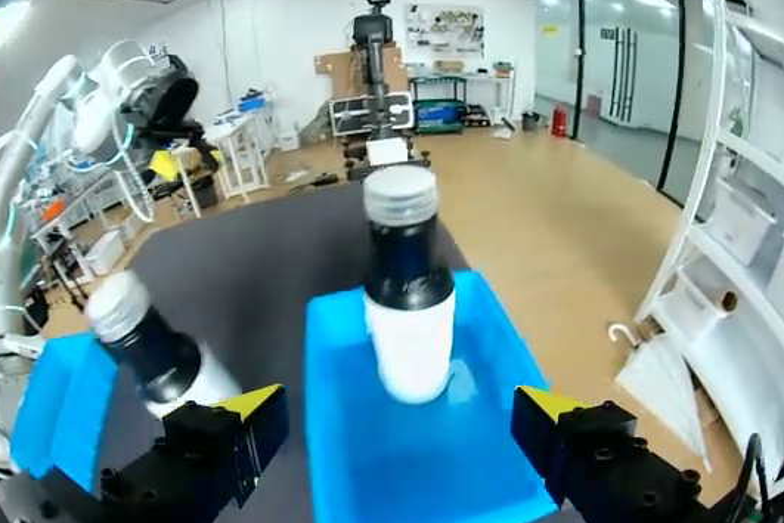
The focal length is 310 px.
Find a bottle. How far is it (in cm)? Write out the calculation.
Position in the image: (409, 287)
Edge pixels: (365, 285), (453, 284)
Span in the image = sqrt((453 - 365)^2 + (285 - 284)^2) = 88 px
True span ≈ 5.8 cm
Depth = focal length * true span / span in the image = 310 * 5.8 / 88 = 20.4 cm
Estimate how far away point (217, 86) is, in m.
2.85
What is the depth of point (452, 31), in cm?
324.3
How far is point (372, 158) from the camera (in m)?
2.36
